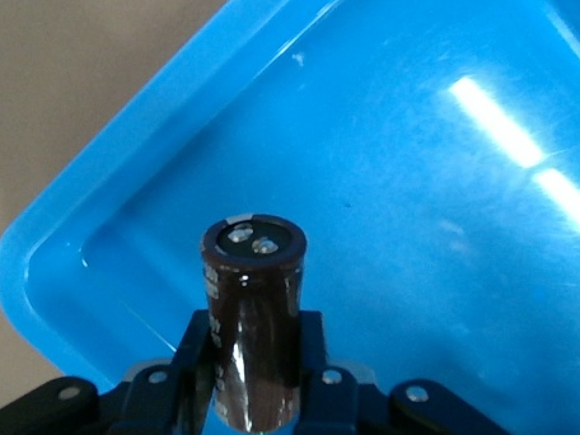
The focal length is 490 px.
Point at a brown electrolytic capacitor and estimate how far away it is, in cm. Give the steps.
Location: (253, 253)
Opposite edges: (253, 215), (253, 433)
Apparent size = 433 - 215 = 218 px
Physical size ≈ 6.5 cm
Distance from the camera = focal length * physical size / apparent size = 490 * 6.5 / 218 = 14.6 cm
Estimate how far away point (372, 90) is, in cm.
19.1
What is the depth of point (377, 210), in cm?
20.4
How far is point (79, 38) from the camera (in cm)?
19.6
